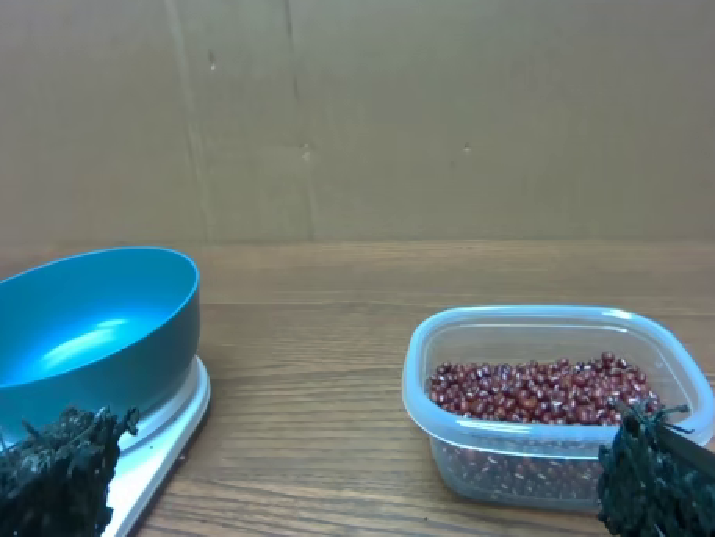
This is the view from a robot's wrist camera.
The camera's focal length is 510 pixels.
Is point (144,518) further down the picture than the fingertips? yes
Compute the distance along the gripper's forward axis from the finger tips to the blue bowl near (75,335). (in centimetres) approximately 26.1 cm
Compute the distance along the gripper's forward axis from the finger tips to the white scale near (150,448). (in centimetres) approximately 16.7 cm
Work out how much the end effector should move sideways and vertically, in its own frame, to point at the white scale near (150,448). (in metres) 0.139 m left and 0.175 m down
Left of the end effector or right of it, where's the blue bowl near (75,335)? left
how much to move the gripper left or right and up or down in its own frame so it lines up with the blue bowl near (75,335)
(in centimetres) 23.2 cm left and 15.4 cm down
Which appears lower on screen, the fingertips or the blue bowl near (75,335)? the fingertips
